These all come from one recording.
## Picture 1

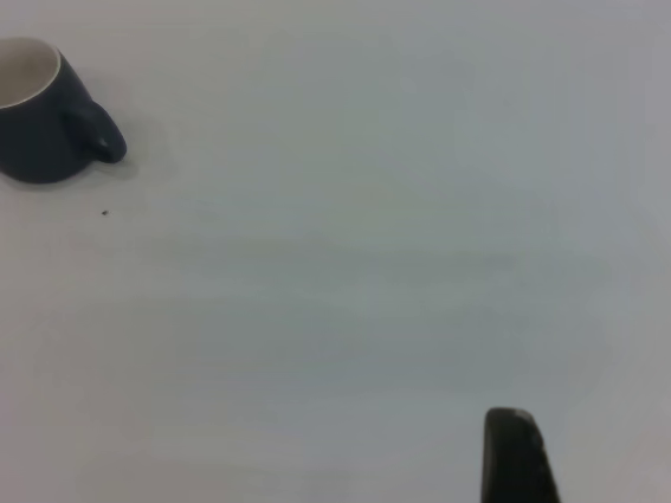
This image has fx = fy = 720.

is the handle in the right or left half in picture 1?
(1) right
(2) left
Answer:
(2) left
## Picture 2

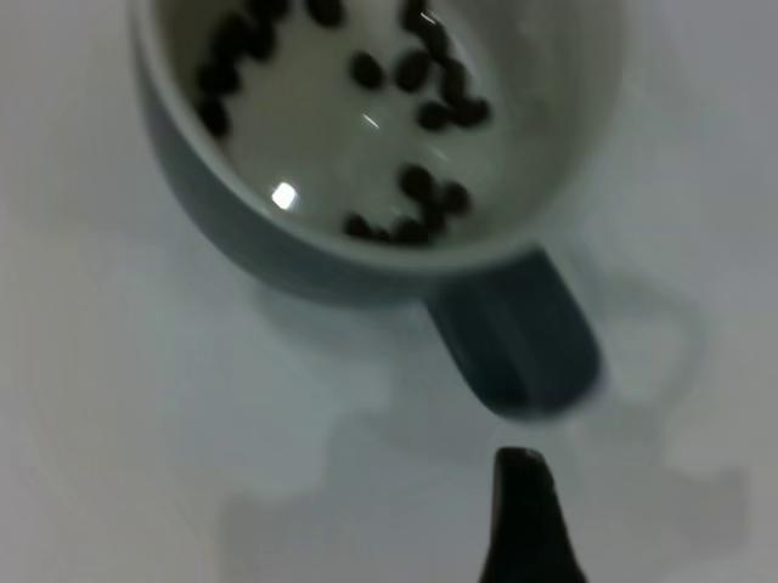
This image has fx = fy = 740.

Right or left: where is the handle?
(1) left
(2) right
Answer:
(2) right
